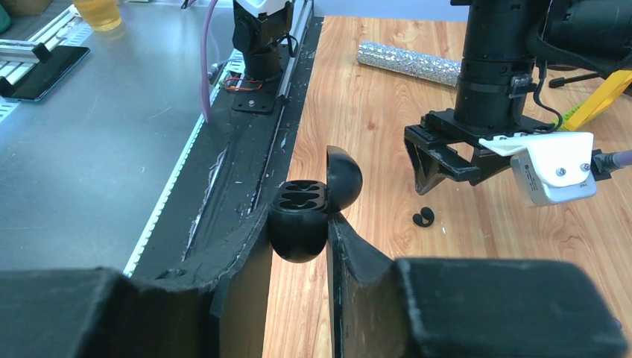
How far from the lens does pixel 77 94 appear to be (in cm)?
57.6

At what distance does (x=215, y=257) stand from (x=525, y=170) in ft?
0.771

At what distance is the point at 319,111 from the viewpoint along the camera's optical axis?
0.537 meters

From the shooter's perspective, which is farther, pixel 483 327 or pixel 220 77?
pixel 220 77

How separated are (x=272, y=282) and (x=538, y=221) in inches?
13.46

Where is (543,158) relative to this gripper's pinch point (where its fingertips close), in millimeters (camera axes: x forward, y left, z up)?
(71, -166, 31)

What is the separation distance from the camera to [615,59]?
0.694ft

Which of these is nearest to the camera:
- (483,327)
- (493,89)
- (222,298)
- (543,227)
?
(483,327)

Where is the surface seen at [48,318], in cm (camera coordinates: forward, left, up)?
(3.1, 2.6, -1.4)

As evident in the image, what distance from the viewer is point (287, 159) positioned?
47.8cm

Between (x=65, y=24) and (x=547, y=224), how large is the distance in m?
1.010

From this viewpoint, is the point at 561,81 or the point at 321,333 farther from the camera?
the point at 561,81

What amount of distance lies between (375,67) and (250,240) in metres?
0.570

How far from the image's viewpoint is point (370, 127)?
1.678 ft

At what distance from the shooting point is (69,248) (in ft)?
1.297

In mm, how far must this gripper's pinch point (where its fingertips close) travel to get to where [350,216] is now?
274

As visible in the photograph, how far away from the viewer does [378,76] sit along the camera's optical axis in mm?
588

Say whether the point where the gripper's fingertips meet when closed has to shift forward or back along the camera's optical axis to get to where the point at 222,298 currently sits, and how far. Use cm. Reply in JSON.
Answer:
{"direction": "back", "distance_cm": 8.8}

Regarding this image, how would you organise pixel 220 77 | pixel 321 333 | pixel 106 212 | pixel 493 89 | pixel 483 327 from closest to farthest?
pixel 483 327, pixel 493 89, pixel 321 333, pixel 106 212, pixel 220 77

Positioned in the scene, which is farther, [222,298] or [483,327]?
[222,298]

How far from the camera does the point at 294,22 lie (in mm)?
707

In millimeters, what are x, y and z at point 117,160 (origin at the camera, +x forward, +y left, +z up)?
(479, 295, 25)

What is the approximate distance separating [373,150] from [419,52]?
8.91 inches

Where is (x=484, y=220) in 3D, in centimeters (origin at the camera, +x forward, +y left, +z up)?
(40.7, -22.0, -5.5)

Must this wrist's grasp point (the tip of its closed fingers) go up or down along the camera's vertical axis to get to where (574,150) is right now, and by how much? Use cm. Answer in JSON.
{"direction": "up", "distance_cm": 3.7}

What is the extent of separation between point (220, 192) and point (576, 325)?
0.438m

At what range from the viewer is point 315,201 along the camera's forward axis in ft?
0.410
